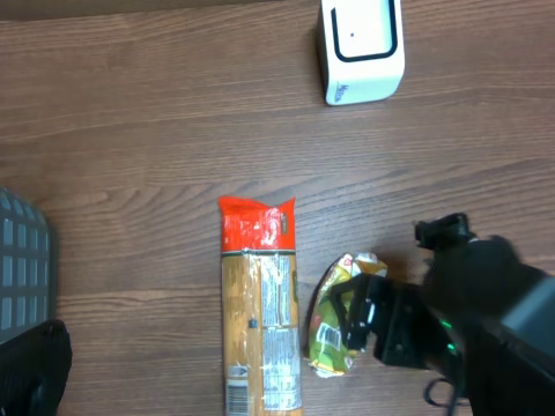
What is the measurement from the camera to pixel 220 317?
434 millimetres

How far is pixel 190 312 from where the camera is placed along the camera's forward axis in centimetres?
43.4

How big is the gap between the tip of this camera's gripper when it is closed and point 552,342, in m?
0.17

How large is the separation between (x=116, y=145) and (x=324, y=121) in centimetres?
26.9

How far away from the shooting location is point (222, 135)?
478 millimetres

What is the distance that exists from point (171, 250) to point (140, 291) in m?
0.06

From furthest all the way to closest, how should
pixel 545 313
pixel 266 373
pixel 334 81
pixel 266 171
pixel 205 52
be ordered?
pixel 205 52, pixel 266 171, pixel 334 81, pixel 266 373, pixel 545 313

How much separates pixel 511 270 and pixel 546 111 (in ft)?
1.31

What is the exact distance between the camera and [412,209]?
46.6 centimetres

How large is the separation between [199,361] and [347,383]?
0.555 feet

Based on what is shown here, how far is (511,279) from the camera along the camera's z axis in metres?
0.20

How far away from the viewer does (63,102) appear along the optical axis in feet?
1.58

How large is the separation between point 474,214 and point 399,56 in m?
0.21

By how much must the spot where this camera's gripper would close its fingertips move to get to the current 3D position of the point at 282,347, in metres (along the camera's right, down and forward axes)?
(0.010, 0.113, 0.302)

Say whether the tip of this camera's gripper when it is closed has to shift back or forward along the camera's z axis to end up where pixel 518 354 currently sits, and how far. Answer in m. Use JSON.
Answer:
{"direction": "back", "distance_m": 0.020}

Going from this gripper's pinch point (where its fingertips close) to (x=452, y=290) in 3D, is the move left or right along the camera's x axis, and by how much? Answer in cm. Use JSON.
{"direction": "right", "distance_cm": 10.5}

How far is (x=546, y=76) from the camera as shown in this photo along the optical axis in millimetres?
507

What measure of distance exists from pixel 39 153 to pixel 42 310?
20.6cm

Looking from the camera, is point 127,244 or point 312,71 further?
point 312,71

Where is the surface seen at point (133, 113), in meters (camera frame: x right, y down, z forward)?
(-0.188, -0.123, 0.481)

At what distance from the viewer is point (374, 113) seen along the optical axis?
1.607 ft

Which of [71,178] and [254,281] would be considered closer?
[254,281]

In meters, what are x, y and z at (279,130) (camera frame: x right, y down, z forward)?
(0.002, -0.100, 0.482)

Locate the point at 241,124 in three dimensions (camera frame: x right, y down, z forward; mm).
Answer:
(-47, -108, 482)

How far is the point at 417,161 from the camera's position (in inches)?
18.84

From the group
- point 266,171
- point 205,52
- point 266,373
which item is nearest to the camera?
point 266,373

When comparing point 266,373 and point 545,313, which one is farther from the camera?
point 266,373
